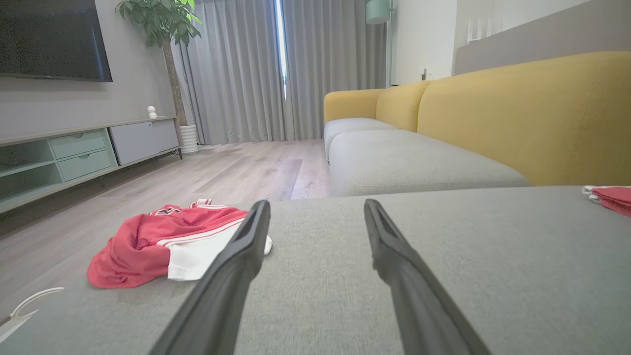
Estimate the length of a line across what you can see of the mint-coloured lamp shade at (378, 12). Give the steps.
Actual size ≈ 28.0 cm
Opposite edges: (366, 12), (390, 12)
Size in pixels = 390 − 366 = 24 px
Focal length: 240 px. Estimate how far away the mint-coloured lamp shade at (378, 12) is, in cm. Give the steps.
Distance = focal length × actual size ÷ size in pixels = 240 × 28.0 ÷ 24 = 280.0 cm
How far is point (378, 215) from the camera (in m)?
0.092
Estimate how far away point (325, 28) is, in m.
3.289
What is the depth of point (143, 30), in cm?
265.3
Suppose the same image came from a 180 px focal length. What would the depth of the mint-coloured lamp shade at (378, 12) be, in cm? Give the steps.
Distance = focal length × actual size ÷ size in pixels = 180 × 28.0 ÷ 24 = 210.0 cm
